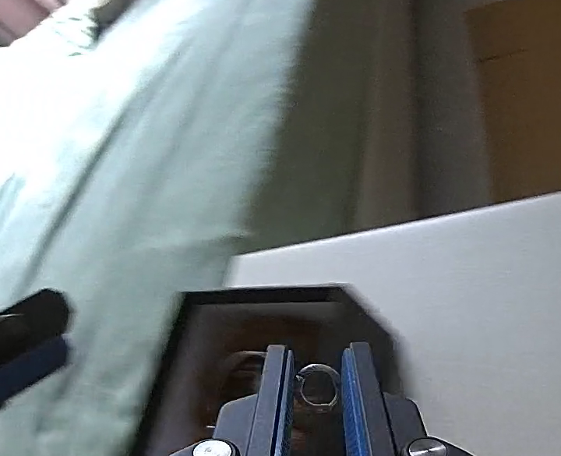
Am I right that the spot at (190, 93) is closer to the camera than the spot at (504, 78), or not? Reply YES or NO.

YES

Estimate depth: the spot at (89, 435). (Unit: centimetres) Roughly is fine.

around 31 cm

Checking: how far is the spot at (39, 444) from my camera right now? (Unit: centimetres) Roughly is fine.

around 35 cm

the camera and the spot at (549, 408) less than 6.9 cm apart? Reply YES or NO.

NO

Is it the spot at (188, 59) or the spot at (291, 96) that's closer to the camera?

the spot at (291, 96)

